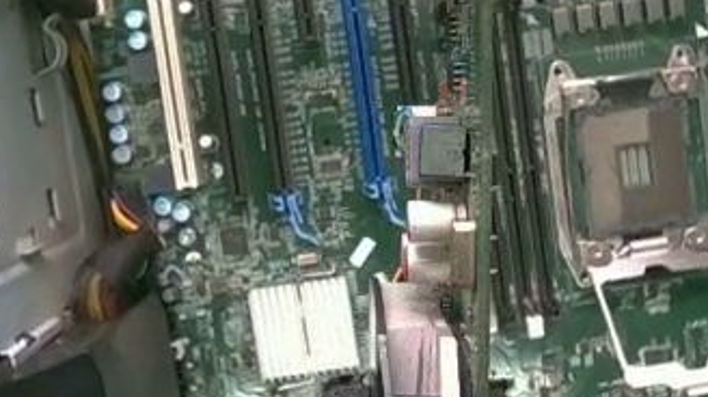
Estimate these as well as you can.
**3 centimeters wide hole, the heatsink at pixel column 305, row 322 pass or not
[a] Yes [b] No**
b

